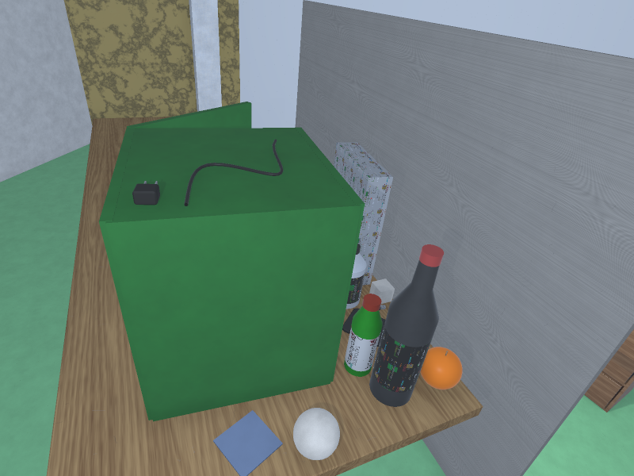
Input: From where this photo was taken, how far away is the plug at (146, 193), in centimetres?
Output: 43.6 cm from the camera.
Input: The bottle at (364, 336) from the spot at pixel (509, 79), distance, in centimetres?
Output: The distance is about 70.2 cm.
Input: How far is the cube at (383, 290) from where the picture was taken, in centimetres?
Output: Depth: 85.9 cm.
Input: Estimate depth: the bottle at (364, 336). (Unit: centimetres)
Output: 65.1 cm from the camera.
Input: Which of these two is further from the camera: the spot at pixel (316, 384), the spot at pixel (264, 337)?
Output: I'd go with the spot at pixel (316, 384).
